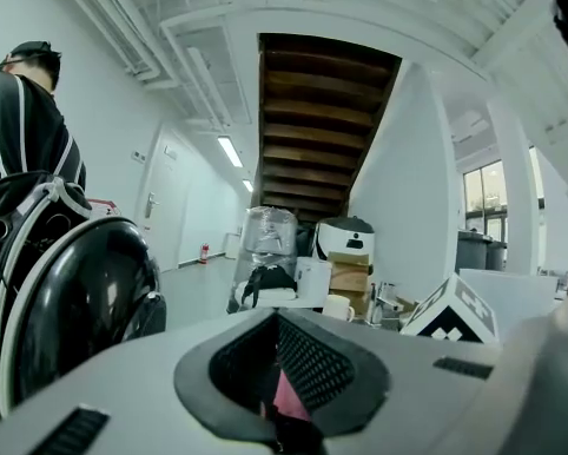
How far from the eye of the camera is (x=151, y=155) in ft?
5.78

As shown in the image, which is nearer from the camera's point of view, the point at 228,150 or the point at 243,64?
the point at 243,64

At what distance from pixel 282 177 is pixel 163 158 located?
5.374 feet

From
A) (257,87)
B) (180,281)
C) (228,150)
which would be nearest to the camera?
(257,87)

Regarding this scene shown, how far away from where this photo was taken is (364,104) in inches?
58.11

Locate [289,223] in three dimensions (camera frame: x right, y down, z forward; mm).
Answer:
(50, -39, 1662)

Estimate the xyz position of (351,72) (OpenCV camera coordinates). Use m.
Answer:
(0.636, -1.409, 1.254)

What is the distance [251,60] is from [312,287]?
6.463 feet

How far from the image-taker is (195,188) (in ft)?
9.80

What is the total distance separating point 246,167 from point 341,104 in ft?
8.56

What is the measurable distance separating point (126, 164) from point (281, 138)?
1736 mm

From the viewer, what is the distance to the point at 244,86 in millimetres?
1545

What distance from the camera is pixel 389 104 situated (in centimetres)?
155.2

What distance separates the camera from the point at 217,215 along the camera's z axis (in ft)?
13.77

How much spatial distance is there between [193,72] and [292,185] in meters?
1.81

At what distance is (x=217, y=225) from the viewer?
4.28 m

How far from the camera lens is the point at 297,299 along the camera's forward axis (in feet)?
3.93

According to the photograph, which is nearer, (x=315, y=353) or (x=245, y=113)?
(x=315, y=353)

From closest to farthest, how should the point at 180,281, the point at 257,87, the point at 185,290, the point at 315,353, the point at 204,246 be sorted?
the point at 315,353
the point at 257,87
the point at 185,290
the point at 180,281
the point at 204,246

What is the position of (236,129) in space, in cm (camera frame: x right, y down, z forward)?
(-76.9, -160.7, 260.0)

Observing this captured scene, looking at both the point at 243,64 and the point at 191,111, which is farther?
the point at 191,111

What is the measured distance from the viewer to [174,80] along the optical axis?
50.56 inches

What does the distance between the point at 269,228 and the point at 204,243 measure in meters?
2.69
